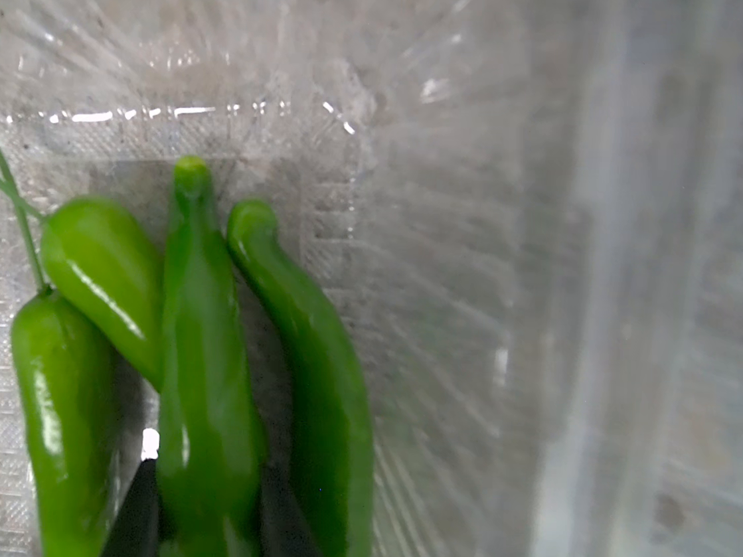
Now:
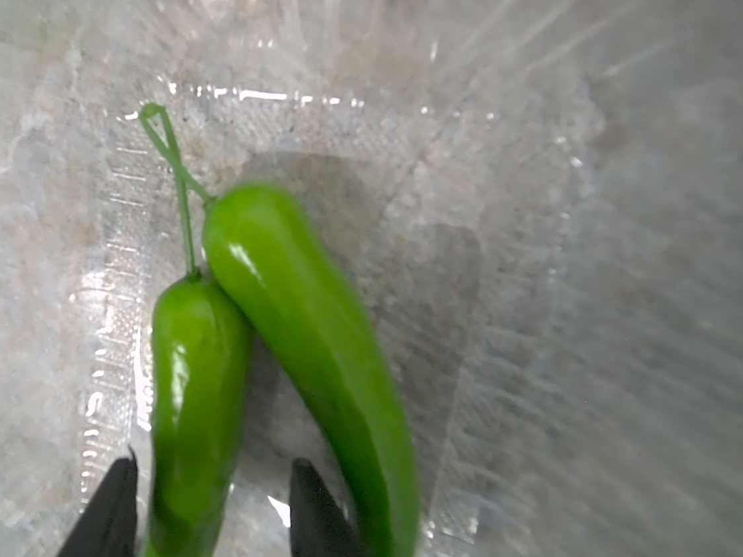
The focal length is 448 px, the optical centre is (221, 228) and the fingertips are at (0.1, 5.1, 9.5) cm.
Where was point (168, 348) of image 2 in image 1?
[29, 365]
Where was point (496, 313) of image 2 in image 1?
[323, 280]
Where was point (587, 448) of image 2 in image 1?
[415, 383]
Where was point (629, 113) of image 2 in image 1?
[392, 93]
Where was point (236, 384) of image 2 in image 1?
[96, 385]
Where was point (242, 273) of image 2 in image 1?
[75, 281]
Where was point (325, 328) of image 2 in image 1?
[158, 321]
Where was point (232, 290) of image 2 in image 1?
[72, 298]
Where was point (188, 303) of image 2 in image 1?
[39, 318]
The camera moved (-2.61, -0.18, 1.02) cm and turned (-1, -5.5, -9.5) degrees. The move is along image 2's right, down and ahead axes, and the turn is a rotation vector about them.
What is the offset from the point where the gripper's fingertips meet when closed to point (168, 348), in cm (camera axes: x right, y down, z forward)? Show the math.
Match in image 1: (29, 365)
Lens distortion: small
Without the rotation = (29, 365) rotated by (1, 5.5, 9.5) degrees = (60, 323)
Disparity in x = 60 - 168 = -108 px
Pixels from centre = 60 - 221 = -161 px
Depth = (focal length * move right - pixels from centre * move ahead) / disparity = (448 * (-2.61) - (-161) * 1.02) / (-108) = (-1169.28 - (-164.22)) / (-108) = -1005.06 / (-108) = 9.3 cm
Right of the camera = (x - centre x) * depth / focal length = (168 - 221) * 9.3 / 448 = -1.1 cm
Down from the camera = (y - centre y) * depth / focal length = (348 - 228) * 9.3 / 448 = 2.5 cm
Offset = (right, down, depth) - fingertips = (-1.1, 2.5, 9.3) - (0.1, 5.1, 9.5) = (-1.2, -2.6, -0.2) cm
Would the fingertips close on that exact spot? no
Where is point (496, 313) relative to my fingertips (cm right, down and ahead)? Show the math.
Match in image 1: (323, 280)
Lens distortion: small
Without the rotation = (323, 280) rotated by (1, 5.5, 9.5) degrees = (359, 293)
Disparity in x = 359 - 496 = -137 px
Pixels from centre = 359 - 221 = 138 px
Depth = (focal length * move right - pixels from centre * move ahead) / disparity = (448 * (-2.61) - 138 * 1.02) / (-137) = (-1169.28 - 140.76) / (-137) = -1310.04 / (-137) = 9.6 cm
Right of the camera = (x - centre x) * depth / focal length = (496 - 221) * 9.6 / 448 = 5.9 cm
Down from the camera = (y - centre y) * depth / focal length = (313 - 228) * 9.6 / 448 = 1.8 cm
Offset = (right, down, depth) - fingertips = (5.9, 1.8, 9.6) - (0.1, 5.1, 9.5) = (5.8, -3.3, 0.1) cm
Would the fingertips close on that exact spot? no
